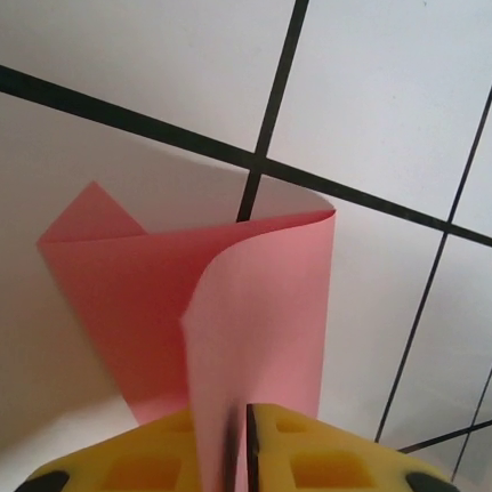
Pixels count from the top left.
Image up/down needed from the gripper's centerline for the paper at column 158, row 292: Up
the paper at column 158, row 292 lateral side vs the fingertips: Left
